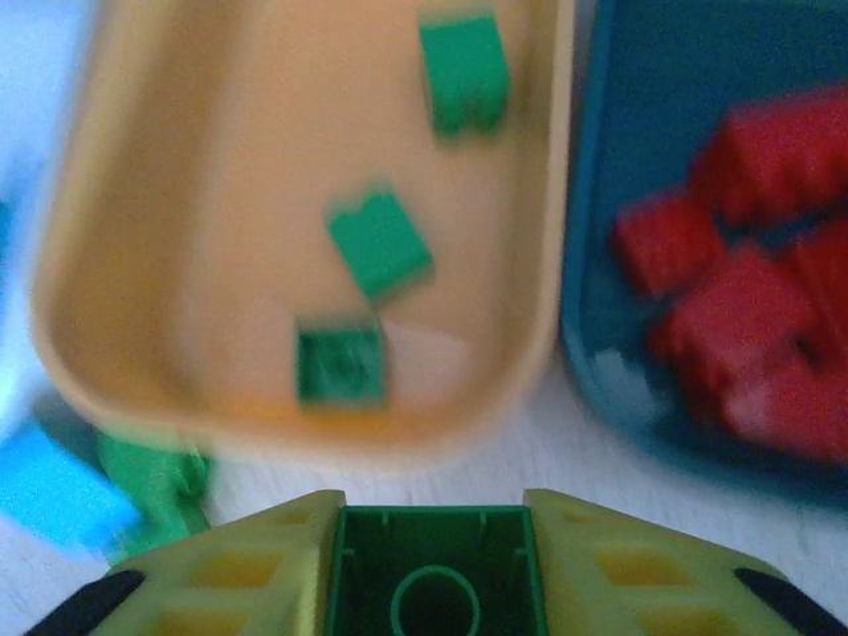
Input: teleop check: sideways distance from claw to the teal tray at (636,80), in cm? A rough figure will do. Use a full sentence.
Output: The off-center distance of the teal tray at (636,80) from the gripper centerline is 9 cm right.
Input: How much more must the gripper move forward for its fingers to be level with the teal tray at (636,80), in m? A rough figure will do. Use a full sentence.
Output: Along where the gripper points, the separation between its tips and the teal tray at (636,80) is 0.19 m.
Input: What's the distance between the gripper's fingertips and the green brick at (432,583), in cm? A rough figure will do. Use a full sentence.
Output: The distance from the fingertips to the green brick at (432,583) is 2 cm.
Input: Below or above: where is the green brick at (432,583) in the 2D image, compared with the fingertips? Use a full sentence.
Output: The green brick at (432,583) appears below the fingertips in the 2D image.
